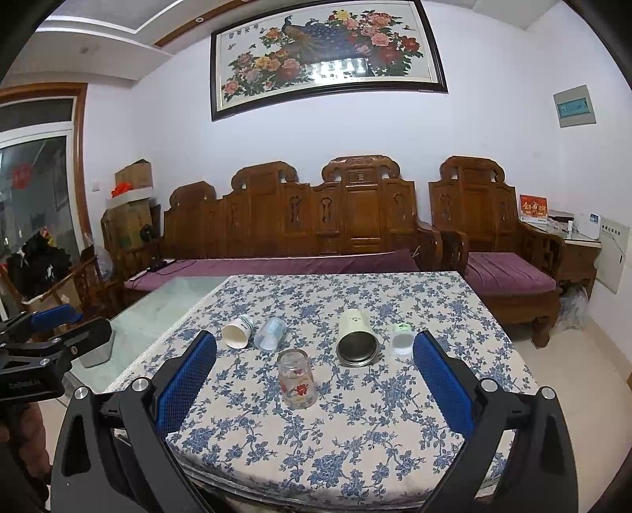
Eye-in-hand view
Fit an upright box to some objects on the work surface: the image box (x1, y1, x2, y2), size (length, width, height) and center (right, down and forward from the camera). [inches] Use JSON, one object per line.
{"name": "clear glass jar", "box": [277, 349, 318, 409], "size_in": [2.3, 1.9, 3.9], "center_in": [-1.2, 8.8, 15.2]}

